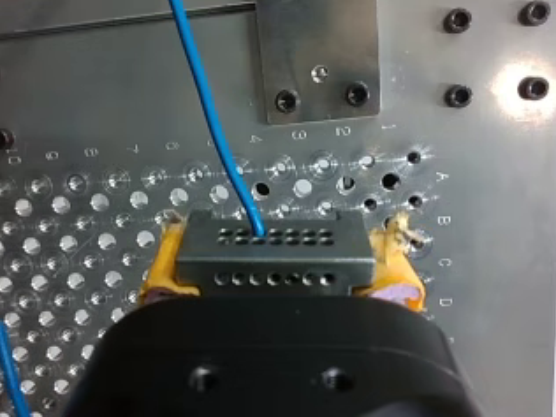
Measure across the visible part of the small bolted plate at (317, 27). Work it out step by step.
Actual size ≈ 4.9 cm
Opposite edges: (262, 60), (376, 54)
Size in the image = √((376 − 262)² + (60 − 54)²) = 114 px
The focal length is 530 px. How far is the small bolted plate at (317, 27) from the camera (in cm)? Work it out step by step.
Distance from the camera = focal length × actual size / size in the image = 530 × 4.9 / 114 = 22.8 cm
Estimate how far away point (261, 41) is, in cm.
23.0
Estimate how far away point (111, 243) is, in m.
0.266
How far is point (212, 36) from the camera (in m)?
0.235
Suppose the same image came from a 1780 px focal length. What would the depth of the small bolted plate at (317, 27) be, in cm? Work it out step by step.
Distance from the camera = focal length × actual size / size in the image = 1780 × 4.9 / 114 = 76.5 cm
